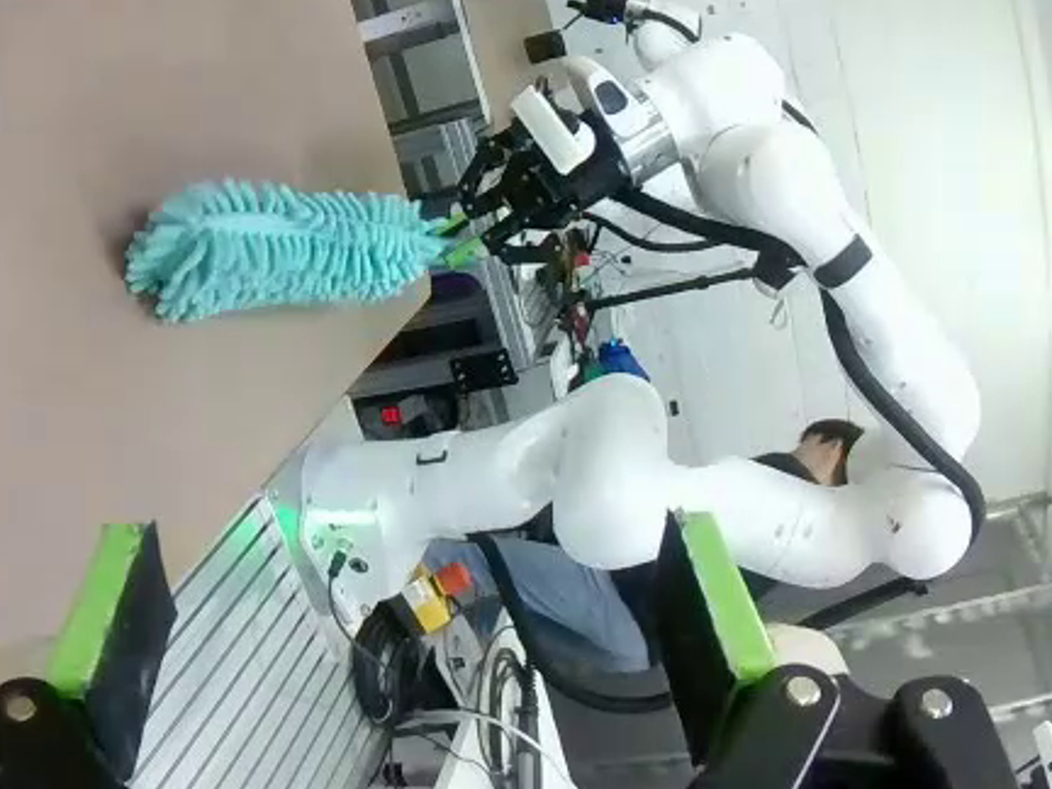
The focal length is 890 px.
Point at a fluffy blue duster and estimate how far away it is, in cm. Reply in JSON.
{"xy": [232, 242], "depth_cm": 57.2}
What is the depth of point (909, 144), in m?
2.797
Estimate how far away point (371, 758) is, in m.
0.961
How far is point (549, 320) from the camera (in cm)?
222.7
